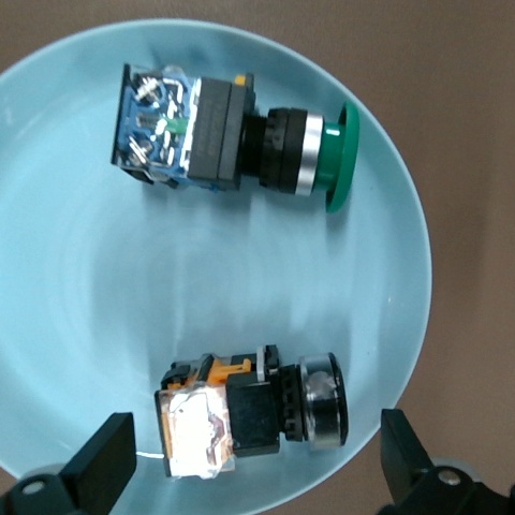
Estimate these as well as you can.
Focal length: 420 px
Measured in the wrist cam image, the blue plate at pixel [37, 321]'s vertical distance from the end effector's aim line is 3.9 cm up.
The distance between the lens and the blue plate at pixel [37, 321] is 16.2 cm.
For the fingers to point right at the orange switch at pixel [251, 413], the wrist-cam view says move up.
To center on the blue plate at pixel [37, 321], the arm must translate left.
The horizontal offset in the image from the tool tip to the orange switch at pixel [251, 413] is 0.2 cm to the left.
